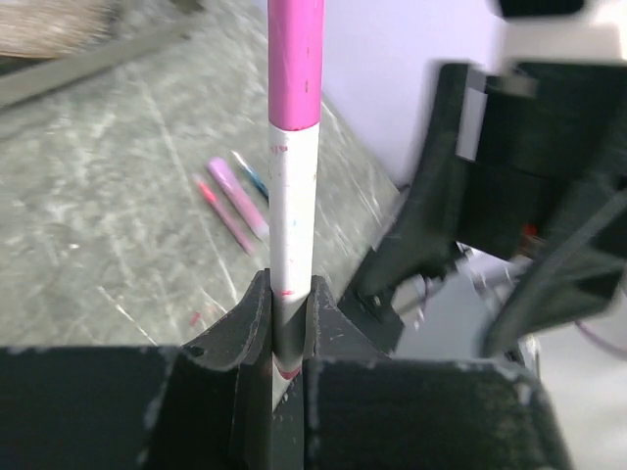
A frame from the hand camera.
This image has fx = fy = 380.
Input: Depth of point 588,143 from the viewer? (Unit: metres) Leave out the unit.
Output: 0.169
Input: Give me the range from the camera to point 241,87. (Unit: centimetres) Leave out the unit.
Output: 60.7
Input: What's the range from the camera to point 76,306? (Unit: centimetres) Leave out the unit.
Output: 32.5
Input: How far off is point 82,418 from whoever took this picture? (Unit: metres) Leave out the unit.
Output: 0.030
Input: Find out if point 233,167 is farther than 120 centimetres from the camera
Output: no
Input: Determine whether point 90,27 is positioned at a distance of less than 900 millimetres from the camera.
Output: yes
